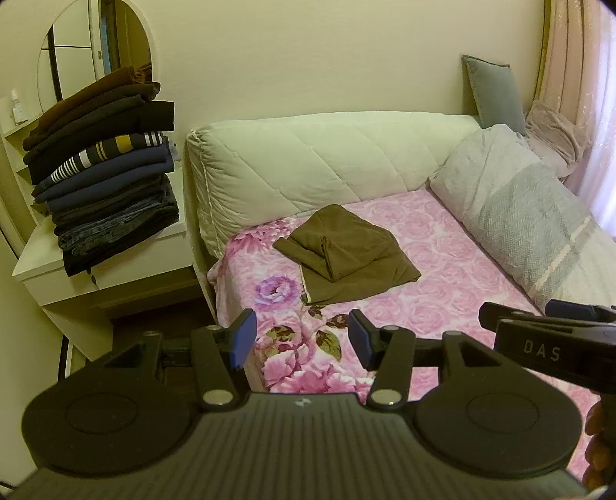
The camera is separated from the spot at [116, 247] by 60.8 cm.
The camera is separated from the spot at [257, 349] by 56.0 cm.
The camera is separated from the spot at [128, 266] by 68.3 cm.
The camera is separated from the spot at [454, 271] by 73.2 cm.
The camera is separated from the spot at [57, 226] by 51.7 cm.
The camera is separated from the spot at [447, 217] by 90.6 cm.
